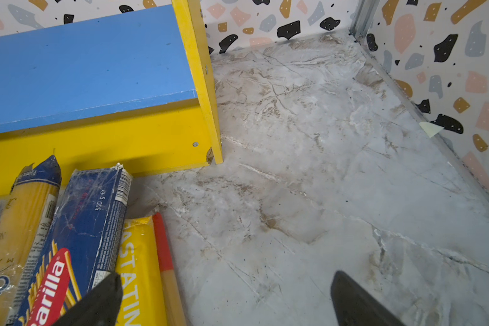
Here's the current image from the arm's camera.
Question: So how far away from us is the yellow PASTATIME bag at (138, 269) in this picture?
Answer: 22.7cm.

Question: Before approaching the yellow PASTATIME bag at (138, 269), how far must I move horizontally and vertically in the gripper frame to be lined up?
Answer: Left 9.2cm, down 11.1cm.

